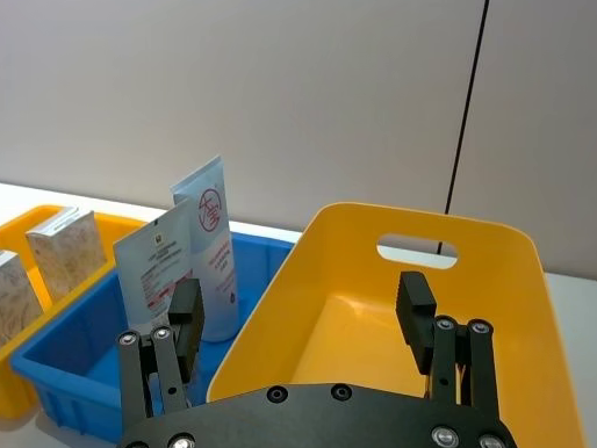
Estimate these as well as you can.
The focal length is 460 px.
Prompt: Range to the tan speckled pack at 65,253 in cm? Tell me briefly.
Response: 43.8 centimeters.

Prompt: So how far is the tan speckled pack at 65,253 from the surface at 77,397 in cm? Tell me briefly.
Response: Straight line: 16.5 centimeters.

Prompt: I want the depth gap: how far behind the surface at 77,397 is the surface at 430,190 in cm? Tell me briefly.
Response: 26.5 centimeters, approximately.

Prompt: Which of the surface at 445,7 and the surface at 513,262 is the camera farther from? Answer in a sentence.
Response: The farther one is the surface at 445,7.

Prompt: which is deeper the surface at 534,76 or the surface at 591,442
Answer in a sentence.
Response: The surface at 534,76 is the more distant one.

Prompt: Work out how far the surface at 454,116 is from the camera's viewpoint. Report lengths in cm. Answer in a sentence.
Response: That's 53.4 centimeters.

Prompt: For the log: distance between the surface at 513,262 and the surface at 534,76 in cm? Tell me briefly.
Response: Just about 21.2 centimeters.

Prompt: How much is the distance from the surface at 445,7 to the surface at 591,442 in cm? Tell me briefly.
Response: Close to 42.8 centimeters.

